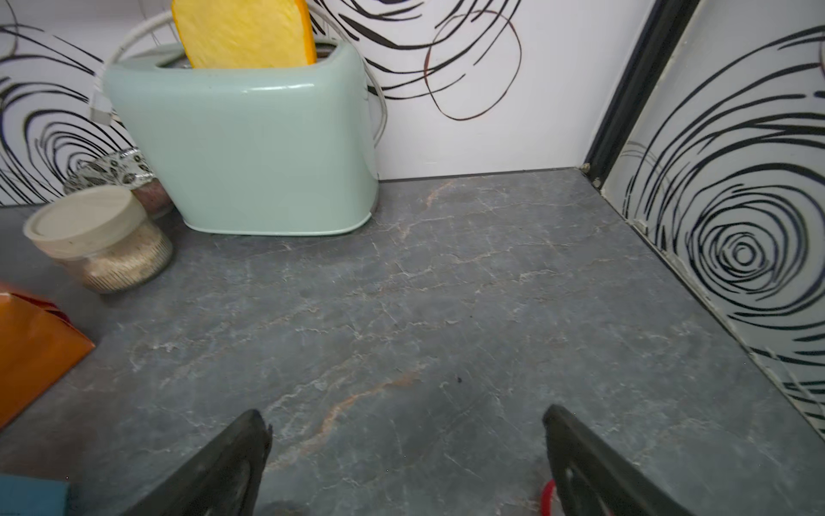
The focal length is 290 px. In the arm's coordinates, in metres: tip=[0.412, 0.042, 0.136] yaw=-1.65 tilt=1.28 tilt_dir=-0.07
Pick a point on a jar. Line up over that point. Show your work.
Jar: pixel (96, 231)
Where the gripper would land: (408, 498)
Gap right in the image ≈ -0.272 m
Gap up in the image ≈ 0.160 m
Image right, in the arm's axes = (cos(yaw), sin(yaw)) = (cos(-1.65), sin(-1.65)) = (-0.079, -0.997)
Image up, in the arm's axes = (-sin(yaw), cos(yaw)) = (0.997, -0.079)
Move = gap right × image right + gap up × image up = -0.272 × (-0.079, -0.997) + 0.160 × (0.997, -0.079) = (0.181, 0.259) m
Goal = tip + move = (0.412, 0.042) + (0.181, 0.259) = (0.593, 0.301) m
Distance to move = √(0.181² + 0.259²) = 0.316 m
Lined up before the move (within 0.02 m)? 0.316 ≥ 0.02, so no
